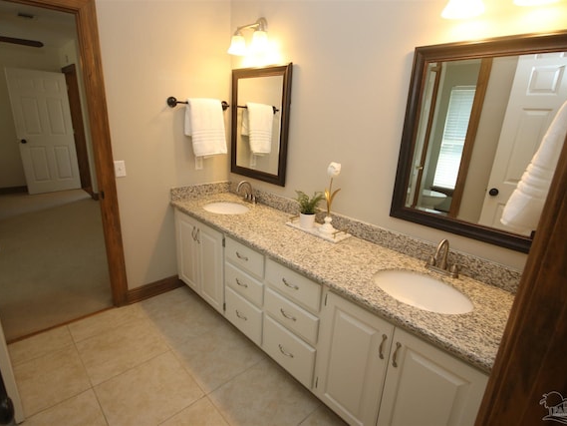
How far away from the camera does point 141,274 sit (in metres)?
2.43

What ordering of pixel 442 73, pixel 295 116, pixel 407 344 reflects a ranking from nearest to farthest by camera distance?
1. pixel 407 344
2. pixel 442 73
3. pixel 295 116

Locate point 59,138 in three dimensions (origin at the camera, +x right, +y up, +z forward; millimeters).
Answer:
(-3808, 1270, 5101)

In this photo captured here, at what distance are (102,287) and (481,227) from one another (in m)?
2.79

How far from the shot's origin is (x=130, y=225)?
2266 mm

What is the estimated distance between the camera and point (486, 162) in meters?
1.36

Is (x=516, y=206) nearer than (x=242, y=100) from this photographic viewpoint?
Yes

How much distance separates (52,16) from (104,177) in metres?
2.60

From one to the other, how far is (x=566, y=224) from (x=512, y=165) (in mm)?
1031

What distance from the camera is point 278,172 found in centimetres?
225

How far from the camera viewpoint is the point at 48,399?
1579mm

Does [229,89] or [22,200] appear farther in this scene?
[22,200]

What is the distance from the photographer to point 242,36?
2.24 m

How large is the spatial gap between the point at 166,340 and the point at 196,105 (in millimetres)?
1673

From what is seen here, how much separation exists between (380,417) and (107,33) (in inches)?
100

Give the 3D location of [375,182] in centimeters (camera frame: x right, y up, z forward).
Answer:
(51, 17, 172)

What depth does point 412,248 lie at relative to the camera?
5.28 feet

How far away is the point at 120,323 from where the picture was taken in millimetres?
2184

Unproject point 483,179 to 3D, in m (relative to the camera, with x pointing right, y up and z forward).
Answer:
(0.89, 0.15, 1.38)

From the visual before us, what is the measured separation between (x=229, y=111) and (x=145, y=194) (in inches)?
37.6

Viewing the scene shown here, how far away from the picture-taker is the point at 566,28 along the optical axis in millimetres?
1096

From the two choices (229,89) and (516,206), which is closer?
(516,206)

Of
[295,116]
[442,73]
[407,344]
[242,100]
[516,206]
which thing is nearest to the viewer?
[516,206]
